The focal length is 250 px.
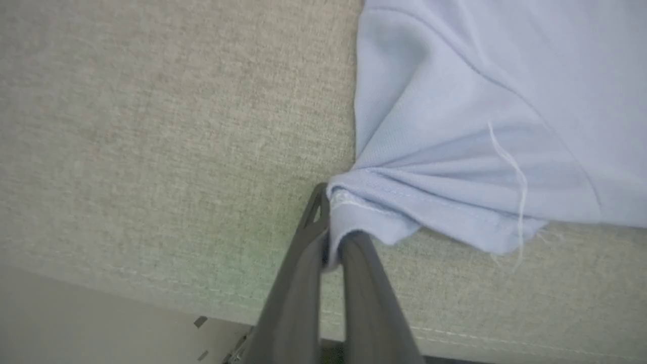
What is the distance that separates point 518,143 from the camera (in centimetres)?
11.5

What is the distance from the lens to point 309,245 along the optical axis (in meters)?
0.07

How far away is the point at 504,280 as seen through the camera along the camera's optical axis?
4.64 inches

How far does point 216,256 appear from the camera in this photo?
0.353 ft

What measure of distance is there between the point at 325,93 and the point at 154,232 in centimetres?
9.7

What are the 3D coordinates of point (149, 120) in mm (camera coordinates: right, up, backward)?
(-74, 22, -104)

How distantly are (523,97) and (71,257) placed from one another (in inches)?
8.82

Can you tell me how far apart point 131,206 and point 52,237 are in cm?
4.0

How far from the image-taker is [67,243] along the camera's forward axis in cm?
10.4

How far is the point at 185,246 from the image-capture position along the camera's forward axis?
4.19 inches

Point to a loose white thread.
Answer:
(522, 185)

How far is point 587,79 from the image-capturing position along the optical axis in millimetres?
122

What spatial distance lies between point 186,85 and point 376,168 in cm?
9.0

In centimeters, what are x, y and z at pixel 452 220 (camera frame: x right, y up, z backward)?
(5.9, -2.2, -11.2)

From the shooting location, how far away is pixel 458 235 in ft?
0.37
